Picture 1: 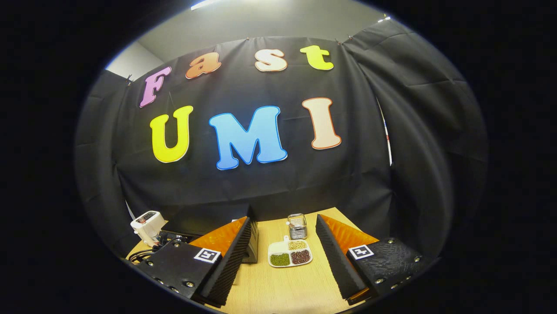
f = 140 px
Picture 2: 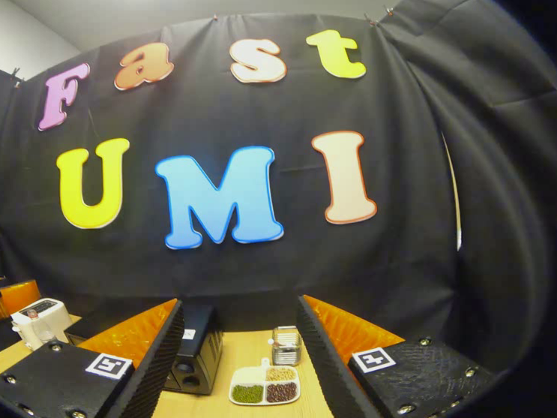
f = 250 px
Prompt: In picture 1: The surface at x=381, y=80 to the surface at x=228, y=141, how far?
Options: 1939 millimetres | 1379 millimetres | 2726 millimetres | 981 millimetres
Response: 981 millimetres

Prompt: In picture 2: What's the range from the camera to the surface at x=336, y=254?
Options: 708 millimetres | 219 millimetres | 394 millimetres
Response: 708 millimetres

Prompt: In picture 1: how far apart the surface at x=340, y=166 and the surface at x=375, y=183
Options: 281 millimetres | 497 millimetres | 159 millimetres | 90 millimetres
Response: 281 millimetres

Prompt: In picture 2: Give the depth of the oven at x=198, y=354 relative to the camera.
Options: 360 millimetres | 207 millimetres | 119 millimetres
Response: 360 millimetres

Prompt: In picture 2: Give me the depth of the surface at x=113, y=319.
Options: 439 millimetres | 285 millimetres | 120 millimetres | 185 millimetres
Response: 439 millimetres

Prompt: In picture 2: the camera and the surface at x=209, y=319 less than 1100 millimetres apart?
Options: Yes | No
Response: Yes

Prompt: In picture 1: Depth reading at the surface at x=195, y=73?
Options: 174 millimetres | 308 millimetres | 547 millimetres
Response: 547 millimetres

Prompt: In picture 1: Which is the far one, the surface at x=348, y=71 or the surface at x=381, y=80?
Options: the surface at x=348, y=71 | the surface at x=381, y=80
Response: the surface at x=348, y=71

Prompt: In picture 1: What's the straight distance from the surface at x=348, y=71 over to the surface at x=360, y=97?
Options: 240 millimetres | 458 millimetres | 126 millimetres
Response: 240 millimetres

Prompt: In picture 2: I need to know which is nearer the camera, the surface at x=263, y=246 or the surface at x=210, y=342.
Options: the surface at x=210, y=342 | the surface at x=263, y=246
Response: the surface at x=210, y=342

